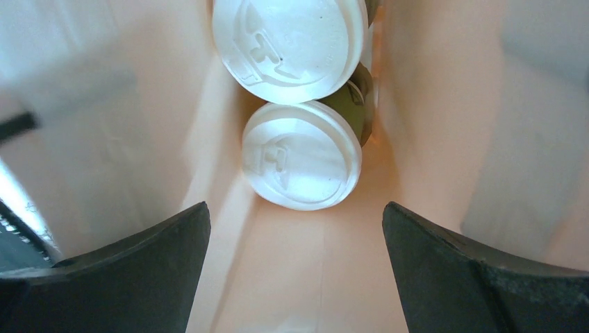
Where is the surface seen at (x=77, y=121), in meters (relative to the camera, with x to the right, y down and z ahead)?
(-0.061, -0.014, 0.082)

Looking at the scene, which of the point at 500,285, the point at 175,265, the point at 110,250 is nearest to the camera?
the point at 500,285

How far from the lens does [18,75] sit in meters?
0.067

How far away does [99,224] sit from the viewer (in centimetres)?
9.2

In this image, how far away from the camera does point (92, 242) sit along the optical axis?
90 millimetres

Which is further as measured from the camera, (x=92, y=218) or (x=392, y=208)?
(x=392, y=208)

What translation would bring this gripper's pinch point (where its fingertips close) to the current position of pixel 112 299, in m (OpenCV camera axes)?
(-0.043, 0.013, -0.078)

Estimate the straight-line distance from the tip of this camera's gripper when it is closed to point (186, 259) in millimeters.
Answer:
56

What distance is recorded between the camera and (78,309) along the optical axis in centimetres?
6.0

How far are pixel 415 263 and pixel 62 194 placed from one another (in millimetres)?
112

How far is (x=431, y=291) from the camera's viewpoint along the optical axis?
0.309ft

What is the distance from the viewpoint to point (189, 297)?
12.0cm

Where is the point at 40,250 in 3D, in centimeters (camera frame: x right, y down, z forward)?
(-23.1, 7.2, 26.7)

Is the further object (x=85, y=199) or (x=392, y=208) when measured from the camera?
(x=392, y=208)

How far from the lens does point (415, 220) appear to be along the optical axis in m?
0.112

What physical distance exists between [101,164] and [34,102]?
0.087ft

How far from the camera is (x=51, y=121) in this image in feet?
0.244

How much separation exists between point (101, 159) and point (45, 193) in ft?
0.065

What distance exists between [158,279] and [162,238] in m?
0.013

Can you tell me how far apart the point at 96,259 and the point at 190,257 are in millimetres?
47

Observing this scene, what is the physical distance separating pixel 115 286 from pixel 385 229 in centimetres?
11.2

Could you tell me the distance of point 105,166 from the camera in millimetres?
94

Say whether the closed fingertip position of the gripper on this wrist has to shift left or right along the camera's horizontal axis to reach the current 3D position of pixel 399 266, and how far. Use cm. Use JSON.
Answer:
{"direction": "right", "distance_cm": 4.3}

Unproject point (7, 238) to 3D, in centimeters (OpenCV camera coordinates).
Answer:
(-24.4, 5.8, 25.1)

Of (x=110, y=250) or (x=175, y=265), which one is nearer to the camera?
(x=110, y=250)

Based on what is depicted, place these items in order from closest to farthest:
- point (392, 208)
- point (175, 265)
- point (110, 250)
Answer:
point (110, 250)
point (175, 265)
point (392, 208)
